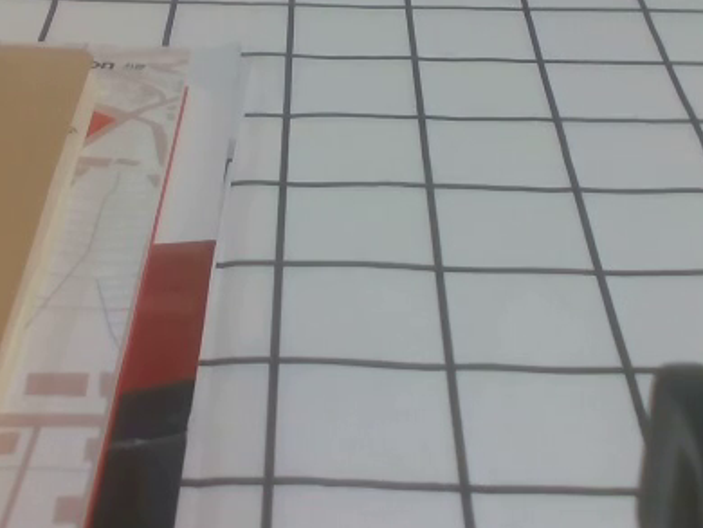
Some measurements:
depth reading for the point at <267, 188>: 34 cm
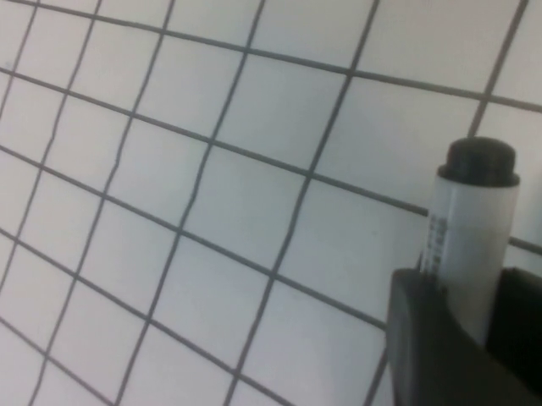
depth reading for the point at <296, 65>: 20 cm
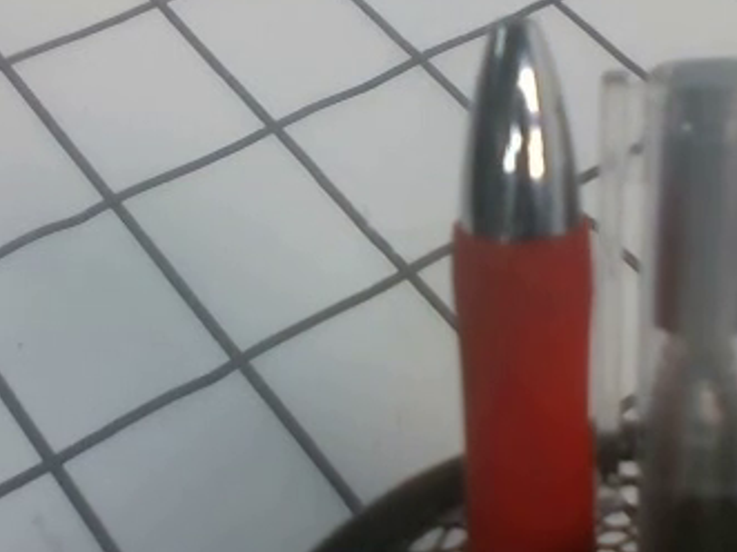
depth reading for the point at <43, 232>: 27 cm
